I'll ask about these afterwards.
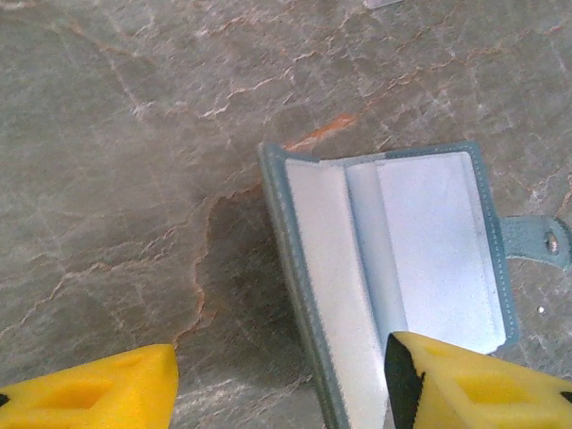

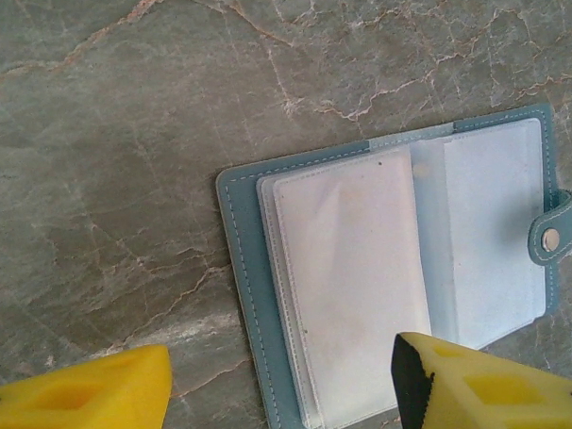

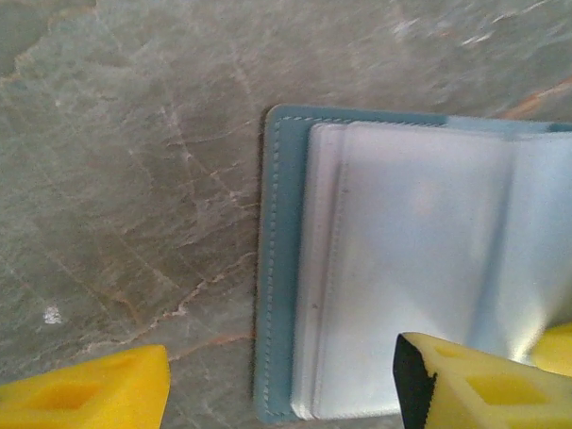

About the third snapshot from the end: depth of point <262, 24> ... 15.3 centimeters
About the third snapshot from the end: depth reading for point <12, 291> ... 11.2 centimeters
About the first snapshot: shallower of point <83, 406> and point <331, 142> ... Point <83, 406>
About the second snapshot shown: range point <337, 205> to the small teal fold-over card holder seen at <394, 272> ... 3.6 centimeters
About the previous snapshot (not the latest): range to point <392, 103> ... 14.4 centimeters
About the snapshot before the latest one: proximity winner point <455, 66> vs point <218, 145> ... Point <218, 145>
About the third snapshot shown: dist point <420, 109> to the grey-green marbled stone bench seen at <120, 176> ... 9.4 centimeters
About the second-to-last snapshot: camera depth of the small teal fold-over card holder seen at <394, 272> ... 13.9 centimeters
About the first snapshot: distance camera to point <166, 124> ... 13.5 centimeters
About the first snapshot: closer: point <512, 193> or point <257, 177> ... Point <257, 177>
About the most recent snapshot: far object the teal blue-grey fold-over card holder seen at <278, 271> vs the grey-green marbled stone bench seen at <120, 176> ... The teal blue-grey fold-over card holder
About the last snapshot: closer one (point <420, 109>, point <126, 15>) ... Point <126, 15>
